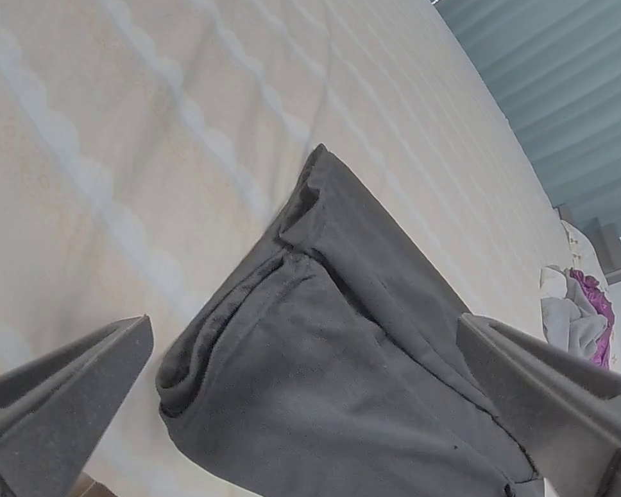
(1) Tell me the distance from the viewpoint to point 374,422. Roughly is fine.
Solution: 21 cm
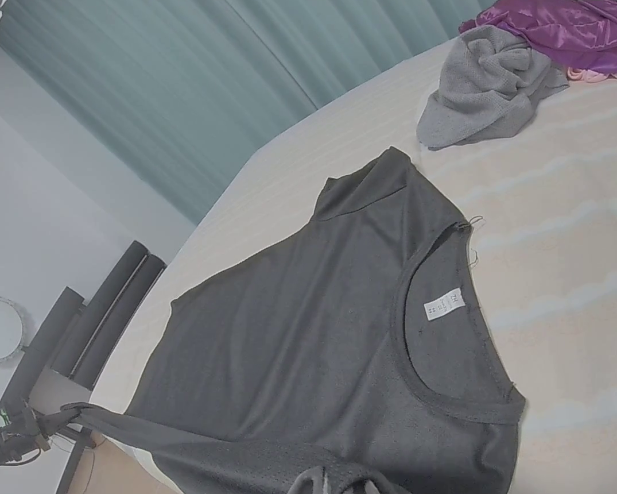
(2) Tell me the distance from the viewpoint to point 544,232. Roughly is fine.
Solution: 20 cm
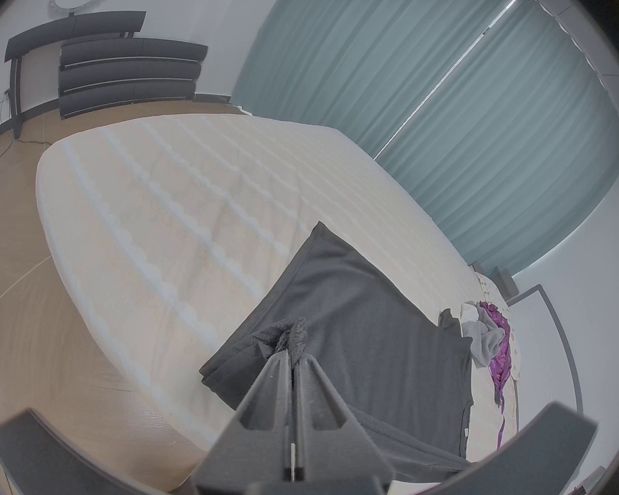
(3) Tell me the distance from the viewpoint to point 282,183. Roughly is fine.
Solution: 39 cm
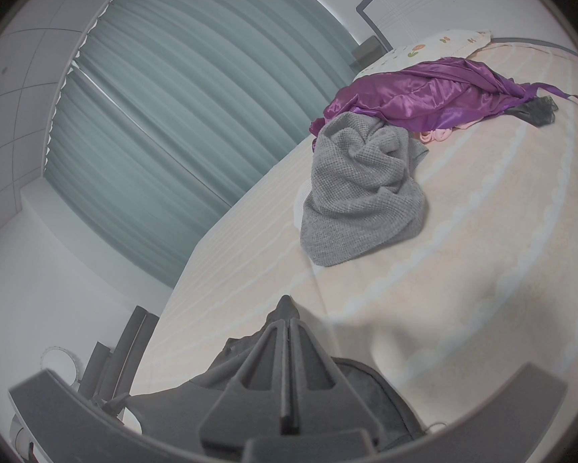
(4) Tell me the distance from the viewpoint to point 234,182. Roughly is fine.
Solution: 141 cm
